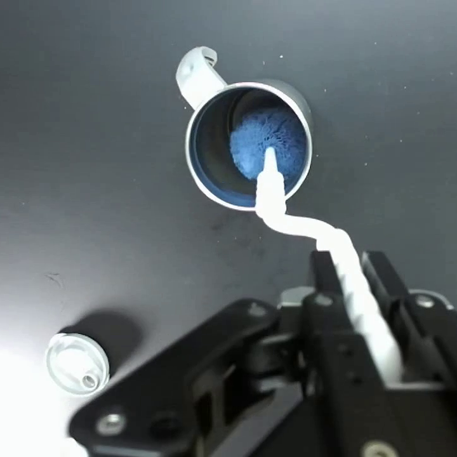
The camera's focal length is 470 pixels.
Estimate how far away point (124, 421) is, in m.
0.083
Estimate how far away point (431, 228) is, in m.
0.555
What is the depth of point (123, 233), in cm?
58.6
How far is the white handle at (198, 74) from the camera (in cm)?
53.6
